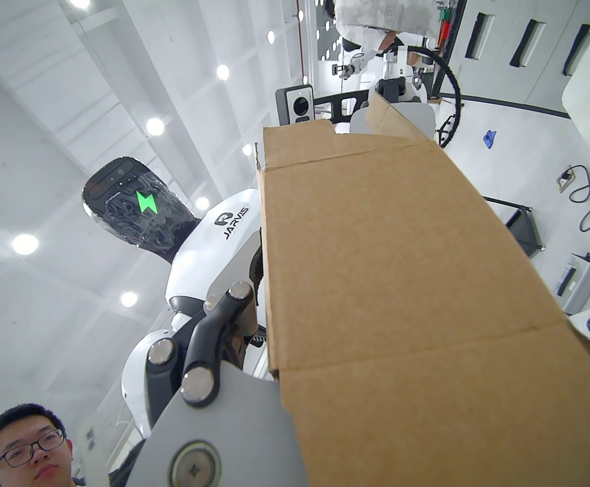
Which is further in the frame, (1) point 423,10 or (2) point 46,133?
(2) point 46,133

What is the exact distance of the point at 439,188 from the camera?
87 mm

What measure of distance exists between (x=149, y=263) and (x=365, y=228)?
16.789ft

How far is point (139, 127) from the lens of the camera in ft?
12.509

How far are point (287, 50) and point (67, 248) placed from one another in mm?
6723

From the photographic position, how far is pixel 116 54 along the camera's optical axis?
333.0 cm

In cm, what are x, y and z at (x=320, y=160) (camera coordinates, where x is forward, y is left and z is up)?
(10.3, -1.6, 3.5)

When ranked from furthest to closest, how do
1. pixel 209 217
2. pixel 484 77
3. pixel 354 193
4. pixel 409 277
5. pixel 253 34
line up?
pixel 253 34 → pixel 484 77 → pixel 209 217 → pixel 354 193 → pixel 409 277

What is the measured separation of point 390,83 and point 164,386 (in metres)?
0.233

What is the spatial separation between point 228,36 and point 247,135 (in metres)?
1.939

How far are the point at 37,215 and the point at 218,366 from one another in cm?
471.4

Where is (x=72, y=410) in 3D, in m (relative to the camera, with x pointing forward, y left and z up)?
(3.873, 4.040, -3.306)

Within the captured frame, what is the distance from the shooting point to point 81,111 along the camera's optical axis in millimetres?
3168

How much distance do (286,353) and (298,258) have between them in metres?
0.030

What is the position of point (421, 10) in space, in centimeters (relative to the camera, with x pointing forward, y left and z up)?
(82.3, -56.7, 93.8)

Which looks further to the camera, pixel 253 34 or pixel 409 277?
pixel 253 34

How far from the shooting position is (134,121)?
374.5cm

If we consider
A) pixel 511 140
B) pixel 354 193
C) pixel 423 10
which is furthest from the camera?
pixel 511 140

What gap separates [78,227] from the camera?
352.1 cm

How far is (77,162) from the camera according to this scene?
3.297m

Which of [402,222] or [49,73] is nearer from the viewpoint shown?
[402,222]

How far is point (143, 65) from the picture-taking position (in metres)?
3.513

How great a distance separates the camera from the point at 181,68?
382.5cm
